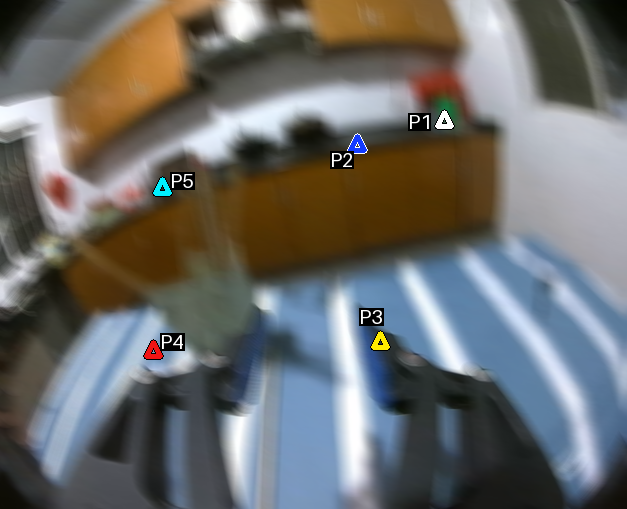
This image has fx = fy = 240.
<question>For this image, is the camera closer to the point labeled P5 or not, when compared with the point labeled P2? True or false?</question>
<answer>false</answer>
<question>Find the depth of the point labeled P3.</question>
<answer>0.09 metres</answer>
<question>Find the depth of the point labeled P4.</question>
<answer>0.36 metres</answer>
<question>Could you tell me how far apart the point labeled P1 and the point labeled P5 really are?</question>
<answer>2.42 metres</answer>
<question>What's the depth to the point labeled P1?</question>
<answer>1.41 metres</answer>
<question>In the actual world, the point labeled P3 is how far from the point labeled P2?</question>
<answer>1.39 metres</answer>
